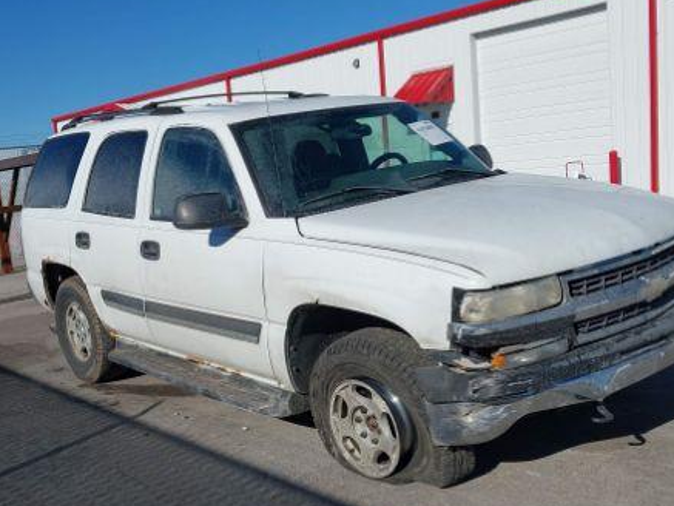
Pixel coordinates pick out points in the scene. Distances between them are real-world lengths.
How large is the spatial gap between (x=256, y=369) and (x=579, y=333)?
1808 millimetres

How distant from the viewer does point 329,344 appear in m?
4.36

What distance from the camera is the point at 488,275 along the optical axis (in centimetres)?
343

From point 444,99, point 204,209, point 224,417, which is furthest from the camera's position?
point 444,99

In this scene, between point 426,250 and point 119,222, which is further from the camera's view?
point 119,222

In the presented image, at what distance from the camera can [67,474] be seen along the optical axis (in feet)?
15.2

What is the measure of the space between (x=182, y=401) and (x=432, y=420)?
277 centimetres

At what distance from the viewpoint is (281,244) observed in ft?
14.0

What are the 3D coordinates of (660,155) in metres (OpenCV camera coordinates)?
(6.26, -1.89, 16.38)

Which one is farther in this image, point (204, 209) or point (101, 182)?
point (101, 182)

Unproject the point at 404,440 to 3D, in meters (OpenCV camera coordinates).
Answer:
(0.31, 0.86, 3.84)

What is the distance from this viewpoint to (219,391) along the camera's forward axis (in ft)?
15.8

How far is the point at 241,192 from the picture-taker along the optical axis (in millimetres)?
4589

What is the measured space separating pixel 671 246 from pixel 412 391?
4.97 ft

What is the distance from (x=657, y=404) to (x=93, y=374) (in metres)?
4.07

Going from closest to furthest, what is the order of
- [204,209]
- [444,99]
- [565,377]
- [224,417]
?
[565,377]
[204,209]
[224,417]
[444,99]

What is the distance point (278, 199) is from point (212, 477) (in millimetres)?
1525

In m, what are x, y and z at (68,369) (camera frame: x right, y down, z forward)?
(-2.37, 1.03, 7.32)

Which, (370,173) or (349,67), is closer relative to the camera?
(370,173)

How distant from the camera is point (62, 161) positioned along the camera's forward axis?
6.58 metres

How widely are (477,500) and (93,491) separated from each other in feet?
6.58

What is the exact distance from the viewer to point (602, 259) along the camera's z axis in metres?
3.70

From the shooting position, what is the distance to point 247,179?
459 cm
